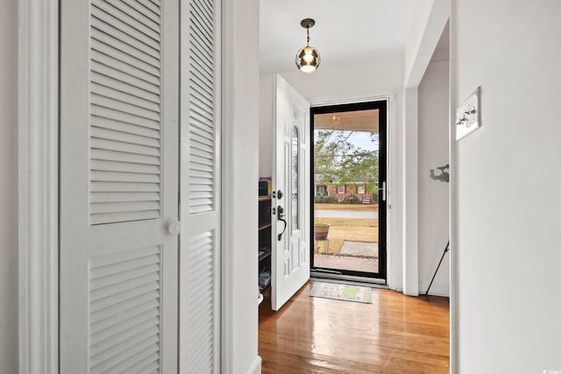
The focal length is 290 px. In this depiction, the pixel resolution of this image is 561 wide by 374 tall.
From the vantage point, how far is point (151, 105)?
870 mm

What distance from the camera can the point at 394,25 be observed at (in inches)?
101

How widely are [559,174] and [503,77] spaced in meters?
0.36

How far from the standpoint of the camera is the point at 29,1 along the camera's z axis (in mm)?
533

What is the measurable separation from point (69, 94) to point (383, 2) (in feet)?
7.86

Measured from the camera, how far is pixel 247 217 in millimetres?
1548

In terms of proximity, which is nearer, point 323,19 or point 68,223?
point 68,223

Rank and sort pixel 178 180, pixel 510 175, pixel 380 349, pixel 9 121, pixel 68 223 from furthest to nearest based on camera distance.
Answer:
pixel 380 349 > pixel 178 180 > pixel 510 175 > pixel 68 223 > pixel 9 121

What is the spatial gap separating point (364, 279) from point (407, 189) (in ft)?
3.98

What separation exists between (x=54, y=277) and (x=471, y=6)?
1.48 m

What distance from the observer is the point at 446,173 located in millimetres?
3037

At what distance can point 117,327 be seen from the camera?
76 cm

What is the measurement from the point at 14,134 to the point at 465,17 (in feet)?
4.68

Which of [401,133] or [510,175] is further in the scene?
[401,133]

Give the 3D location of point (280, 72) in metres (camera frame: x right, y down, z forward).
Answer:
(0.01, -1.45, 3.64)

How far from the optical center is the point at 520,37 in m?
0.71

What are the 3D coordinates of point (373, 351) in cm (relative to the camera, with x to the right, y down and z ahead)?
(64, 113, 198)

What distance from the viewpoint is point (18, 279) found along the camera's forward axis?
521 millimetres

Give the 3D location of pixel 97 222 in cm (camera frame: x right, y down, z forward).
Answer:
(-45, 9, 71)

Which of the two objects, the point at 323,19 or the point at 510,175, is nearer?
the point at 510,175

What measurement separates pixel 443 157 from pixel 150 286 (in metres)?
3.11

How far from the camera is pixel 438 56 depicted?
3012 millimetres

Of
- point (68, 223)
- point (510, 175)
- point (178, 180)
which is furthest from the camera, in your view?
point (178, 180)
